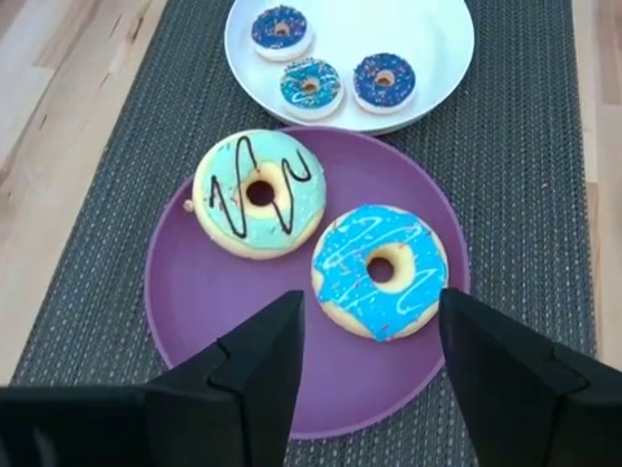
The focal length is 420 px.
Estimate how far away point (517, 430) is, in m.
0.068
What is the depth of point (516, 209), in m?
0.296
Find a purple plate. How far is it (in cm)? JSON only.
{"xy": [209, 287], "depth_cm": 26.8}
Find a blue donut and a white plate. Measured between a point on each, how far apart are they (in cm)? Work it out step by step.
Blue donut: at (384, 75), depth ≈ 31.6 cm
White plate: at (419, 30), depth ≈ 35.5 cm
Difference across the image ≈ 6.4 cm
Depth difference = 35.5 - 31.6 = 3.9 cm
Distance = √(difference across the image² + depth difference²) = √(6.4² + 3.9²) = 7.5 cm
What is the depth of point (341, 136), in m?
0.290
